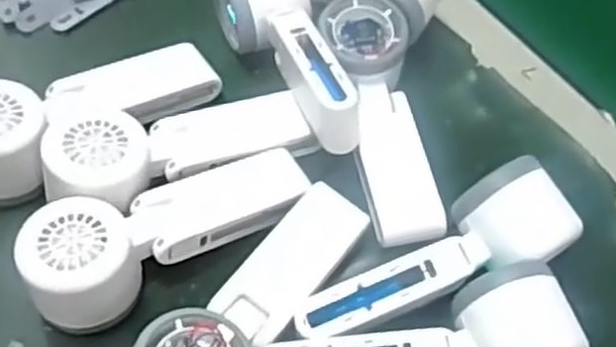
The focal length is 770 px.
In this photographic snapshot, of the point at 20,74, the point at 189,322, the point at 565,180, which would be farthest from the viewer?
the point at 20,74

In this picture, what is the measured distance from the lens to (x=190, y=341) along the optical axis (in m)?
0.373

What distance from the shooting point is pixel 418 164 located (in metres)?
0.461

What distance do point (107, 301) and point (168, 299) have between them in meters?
0.044

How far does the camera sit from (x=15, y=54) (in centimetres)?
54.6

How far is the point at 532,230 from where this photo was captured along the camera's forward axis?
0.413m

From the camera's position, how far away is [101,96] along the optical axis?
1.588 feet

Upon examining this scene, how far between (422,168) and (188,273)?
150 mm

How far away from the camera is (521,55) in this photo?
0.554 m

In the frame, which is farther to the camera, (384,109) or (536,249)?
(384,109)

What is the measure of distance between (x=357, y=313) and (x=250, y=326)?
0.056 m

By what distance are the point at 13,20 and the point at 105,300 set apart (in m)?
0.252

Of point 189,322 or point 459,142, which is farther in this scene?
point 459,142

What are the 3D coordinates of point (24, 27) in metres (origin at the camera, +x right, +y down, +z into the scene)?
(-0.198, -0.102, 0.555)

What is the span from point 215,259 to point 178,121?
8.7 cm

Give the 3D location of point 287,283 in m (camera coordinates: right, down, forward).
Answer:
(-0.011, 0.059, 0.421)

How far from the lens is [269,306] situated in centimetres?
41.2

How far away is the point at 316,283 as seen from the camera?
423 mm

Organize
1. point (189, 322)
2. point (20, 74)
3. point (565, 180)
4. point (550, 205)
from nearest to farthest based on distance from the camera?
point (189, 322) → point (550, 205) → point (565, 180) → point (20, 74)

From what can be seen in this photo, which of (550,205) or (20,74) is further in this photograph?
(20,74)

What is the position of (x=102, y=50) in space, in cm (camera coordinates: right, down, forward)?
(-14.3, -8.6, 55.2)

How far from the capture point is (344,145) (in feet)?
1.522

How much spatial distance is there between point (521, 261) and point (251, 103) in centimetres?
19.4
